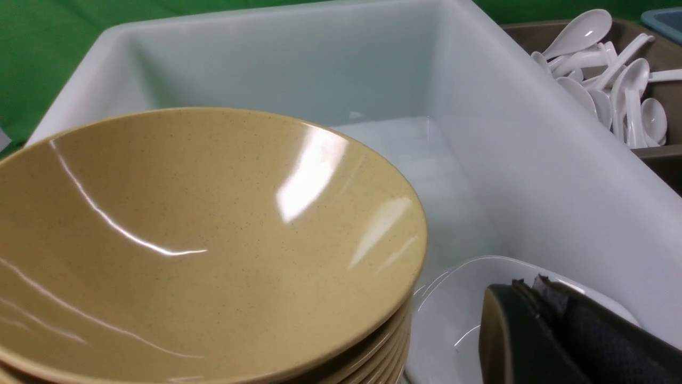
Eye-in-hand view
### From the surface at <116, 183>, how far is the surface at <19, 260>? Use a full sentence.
A straight line from the surface at <116, 183> to the surface at <19, 260> would be 3.0 inches long.

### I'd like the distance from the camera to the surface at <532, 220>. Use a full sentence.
The surface at <532, 220> appears at a camera distance of 15.6 inches.

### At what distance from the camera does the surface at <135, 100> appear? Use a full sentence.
The surface at <135, 100> has a depth from the camera of 19.9 inches.

